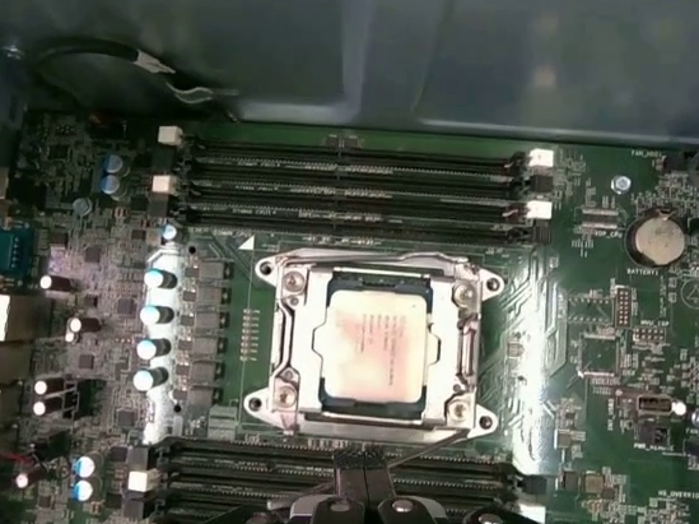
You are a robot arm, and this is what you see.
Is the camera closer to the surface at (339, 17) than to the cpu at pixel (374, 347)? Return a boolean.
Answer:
True
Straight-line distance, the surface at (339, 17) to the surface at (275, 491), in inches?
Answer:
6.8in.
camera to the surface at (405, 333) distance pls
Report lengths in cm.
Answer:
20.1cm.
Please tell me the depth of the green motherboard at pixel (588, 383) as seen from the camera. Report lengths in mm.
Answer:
208mm.
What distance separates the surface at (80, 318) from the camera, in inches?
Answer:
7.8in.
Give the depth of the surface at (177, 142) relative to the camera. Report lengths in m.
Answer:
0.200m.
